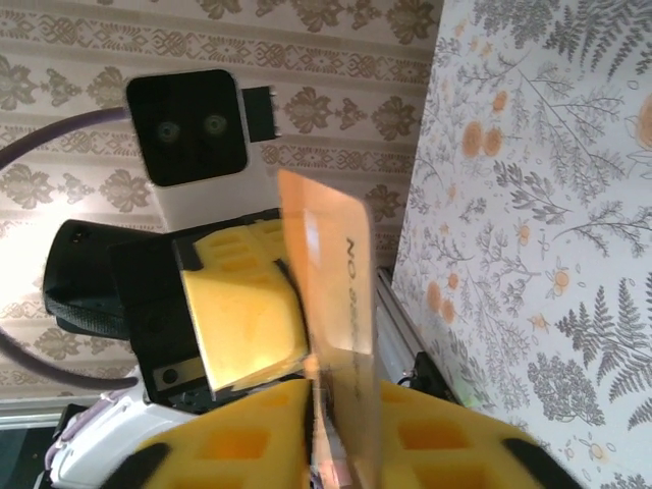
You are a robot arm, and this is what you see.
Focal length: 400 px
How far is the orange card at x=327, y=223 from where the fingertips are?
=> The orange card at x=327, y=223 is 0.049 meters away.
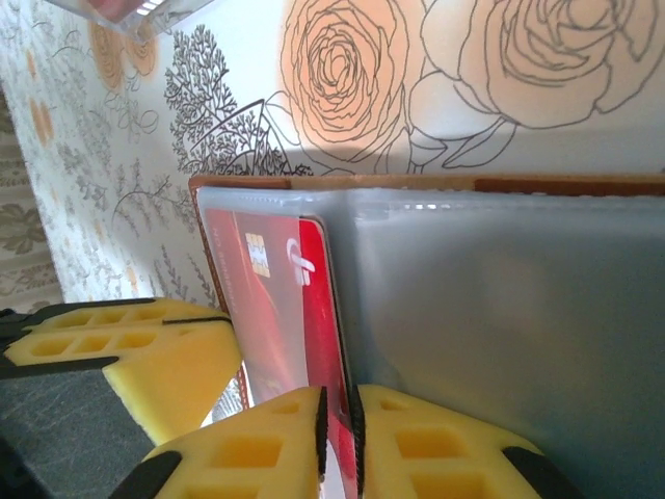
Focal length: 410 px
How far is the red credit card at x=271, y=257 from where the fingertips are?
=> The red credit card at x=271, y=257 is 0.038 meters away.
